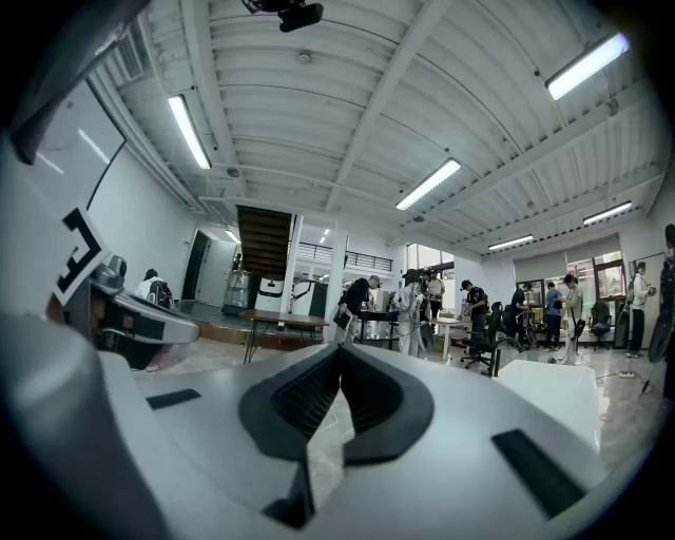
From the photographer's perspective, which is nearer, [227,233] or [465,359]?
[465,359]

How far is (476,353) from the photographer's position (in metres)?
2.357

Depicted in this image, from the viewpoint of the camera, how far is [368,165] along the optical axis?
6.936ft

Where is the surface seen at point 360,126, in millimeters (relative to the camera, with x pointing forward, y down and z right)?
(1406, -1521, 231)

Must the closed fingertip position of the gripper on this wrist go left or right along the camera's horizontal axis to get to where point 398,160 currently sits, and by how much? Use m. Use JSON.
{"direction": "right", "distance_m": 0.842}

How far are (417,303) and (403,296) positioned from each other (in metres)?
0.244

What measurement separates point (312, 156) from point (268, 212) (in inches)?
77.55

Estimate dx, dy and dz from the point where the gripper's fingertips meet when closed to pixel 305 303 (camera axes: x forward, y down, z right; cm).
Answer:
(320.2, 75.5, -71.0)

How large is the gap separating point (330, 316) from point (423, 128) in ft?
10.640

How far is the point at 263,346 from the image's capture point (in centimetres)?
251.1

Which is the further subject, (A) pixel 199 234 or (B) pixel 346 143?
(A) pixel 199 234

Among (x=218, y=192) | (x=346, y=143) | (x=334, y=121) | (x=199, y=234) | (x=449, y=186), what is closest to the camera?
(x=334, y=121)

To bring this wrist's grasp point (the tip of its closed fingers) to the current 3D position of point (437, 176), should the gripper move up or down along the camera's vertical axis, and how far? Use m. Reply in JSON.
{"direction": "up", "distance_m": 1.174}

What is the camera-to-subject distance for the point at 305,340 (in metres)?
2.785

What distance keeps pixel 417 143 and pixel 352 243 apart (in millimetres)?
4047

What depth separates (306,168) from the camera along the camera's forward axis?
2.290 meters

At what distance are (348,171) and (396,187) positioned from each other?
92.6 centimetres

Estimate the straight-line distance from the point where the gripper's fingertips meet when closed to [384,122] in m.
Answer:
2.210

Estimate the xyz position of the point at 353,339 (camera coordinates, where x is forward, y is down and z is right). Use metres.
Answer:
(2.769, 1.355, 0.273)

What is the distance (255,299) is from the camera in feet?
11.913

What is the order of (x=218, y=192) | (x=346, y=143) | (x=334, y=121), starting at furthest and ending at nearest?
(x=218, y=192)
(x=346, y=143)
(x=334, y=121)

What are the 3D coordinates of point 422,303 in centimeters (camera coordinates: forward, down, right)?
(222.0, 57.3, 126.2)

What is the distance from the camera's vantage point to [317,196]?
3039mm

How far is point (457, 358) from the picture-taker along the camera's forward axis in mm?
2608

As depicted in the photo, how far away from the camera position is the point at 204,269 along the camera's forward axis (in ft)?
12.972

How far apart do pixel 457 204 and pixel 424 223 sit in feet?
2.979

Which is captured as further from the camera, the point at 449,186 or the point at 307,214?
the point at 307,214
